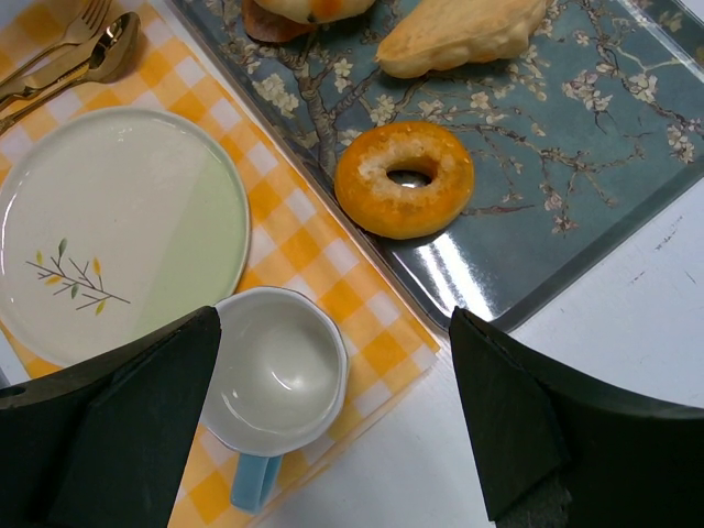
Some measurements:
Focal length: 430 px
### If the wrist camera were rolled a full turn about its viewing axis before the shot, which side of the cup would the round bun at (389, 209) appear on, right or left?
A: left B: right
B

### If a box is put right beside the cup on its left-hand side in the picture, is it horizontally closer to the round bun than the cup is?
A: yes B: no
B

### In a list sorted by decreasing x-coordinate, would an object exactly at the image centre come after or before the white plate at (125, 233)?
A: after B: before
B

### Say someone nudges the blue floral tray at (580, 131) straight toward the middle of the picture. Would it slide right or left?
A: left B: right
A

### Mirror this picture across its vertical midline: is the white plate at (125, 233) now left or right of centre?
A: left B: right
B

